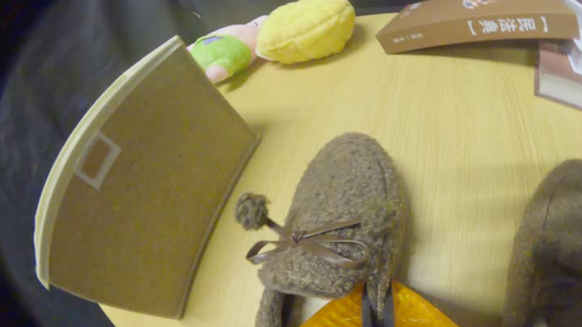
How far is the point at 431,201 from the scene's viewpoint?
0.19 meters

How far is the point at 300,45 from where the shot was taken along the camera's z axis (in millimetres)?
350

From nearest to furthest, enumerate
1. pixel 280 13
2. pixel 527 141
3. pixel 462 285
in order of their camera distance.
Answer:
pixel 462 285 < pixel 527 141 < pixel 280 13

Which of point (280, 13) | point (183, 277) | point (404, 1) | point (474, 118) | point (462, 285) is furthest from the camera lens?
point (404, 1)

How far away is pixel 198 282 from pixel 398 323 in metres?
0.25

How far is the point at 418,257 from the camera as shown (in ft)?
0.55

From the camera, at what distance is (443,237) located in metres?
0.17

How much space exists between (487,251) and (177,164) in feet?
0.94

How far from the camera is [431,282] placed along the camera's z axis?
152 millimetres

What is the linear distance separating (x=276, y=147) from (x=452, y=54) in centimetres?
26.6

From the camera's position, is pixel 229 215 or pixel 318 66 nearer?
pixel 229 215

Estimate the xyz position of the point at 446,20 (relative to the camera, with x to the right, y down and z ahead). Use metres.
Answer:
(0.165, -0.208, 0.233)

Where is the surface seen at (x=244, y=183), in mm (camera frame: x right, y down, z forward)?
(-55, 26, 308)

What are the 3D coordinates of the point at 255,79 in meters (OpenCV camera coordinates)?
(-0.073, -0.169, 0.452)

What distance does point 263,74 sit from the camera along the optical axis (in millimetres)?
451

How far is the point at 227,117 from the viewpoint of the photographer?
0.954ft

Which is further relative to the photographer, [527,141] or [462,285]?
[527,141]

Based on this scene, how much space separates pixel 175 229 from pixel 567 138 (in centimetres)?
40.3

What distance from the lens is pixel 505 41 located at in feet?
0.80

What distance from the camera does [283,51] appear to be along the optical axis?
1.207 ft

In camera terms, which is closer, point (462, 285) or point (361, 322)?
point (361, 322)

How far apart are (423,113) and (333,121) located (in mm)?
101

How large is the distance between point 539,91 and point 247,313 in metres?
0.40
